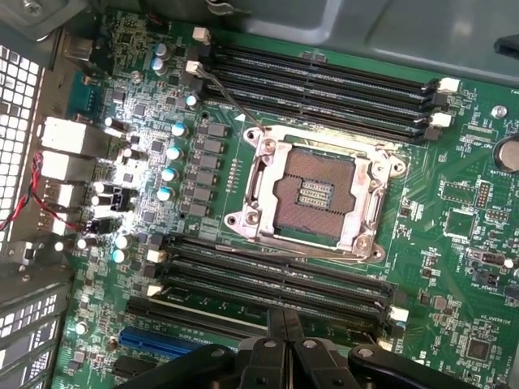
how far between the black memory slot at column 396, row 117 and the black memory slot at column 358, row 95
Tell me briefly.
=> About 0.027 m, straight-line.
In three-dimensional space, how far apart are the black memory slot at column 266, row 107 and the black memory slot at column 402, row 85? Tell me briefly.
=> That's roughly 0.085 m.
